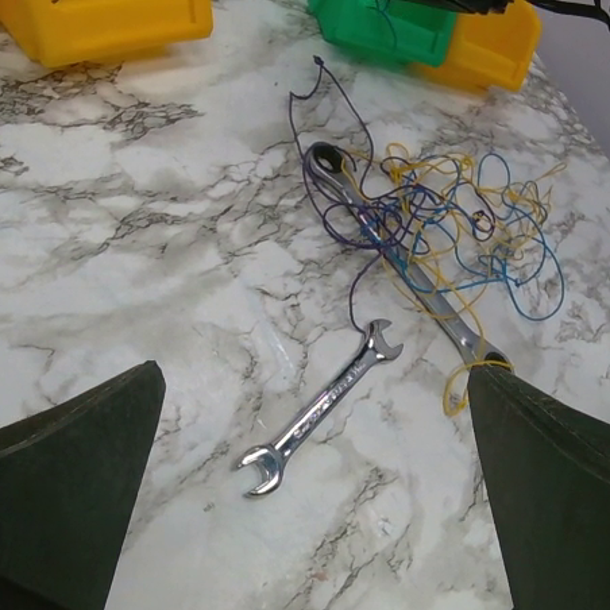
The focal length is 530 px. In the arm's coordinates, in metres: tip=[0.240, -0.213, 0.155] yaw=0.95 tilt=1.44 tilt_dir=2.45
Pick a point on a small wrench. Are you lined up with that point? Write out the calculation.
Small wrench: at (321, 410)
Where the gripper would land if lowered straight down: (182, 483)
Error right in the picture ≈ 0.073 m
Error up in the picture ≈ 0.049 m
Picture right, in the arm's axes = (cos(yaw), sin(yaw)) = (cos(0.95), sin(0.95)) = (0.582, 0.813)
Picture up, in the arm's axes = (-sin(yaw), cos(yaw)) = (-0.813, 0.582)
Move = error right × picture right + error up × picture up = 0.073 × (0.582, 0.813) + 0.049 × (-0.813, 0.582) = (0.003, 0.088) m
New position = tip + move = (0.240, -0.213) + (0.003, 0.088) = (0.243, -0.125) m
Length of the move = √(0.003² + 0.088²) = 0.088 m
Lined up (within 0.02 m)? 0.088 ≥ 0.02, so no
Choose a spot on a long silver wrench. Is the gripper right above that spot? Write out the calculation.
Long silver wrench: at (401, 265)
Where the gripper would land if lowered straight down: (182, 483)
Error right in the picture ≈ 0.133 m
Error up in the picture ≈ 0.171 m
Picture right, in the arm's axes = (cos(yaw), sin(yaw)) = (cos(0.95), sin(0.95)) = (0.582, 0.813)
Picture up, in the arm's axes = (-sin(yaw), cos(yaw)) = (-0.813, 0.582)
Move = error right × picture right + error up × picture up = 0.133 × (0.582, 0.813) + 0.171 × (-0.813, 0.582) = (-0.062, 0.208) m
New position = tip + move = (0.240, -0.213) + (-0.062, 0.208) = (0.178, -0.005) m
Length of the move = √((-0.062)² + 0.208²) = 0.217 m
Lined up (within 0.02 m)? 0.217 ≥ 0.02, so no
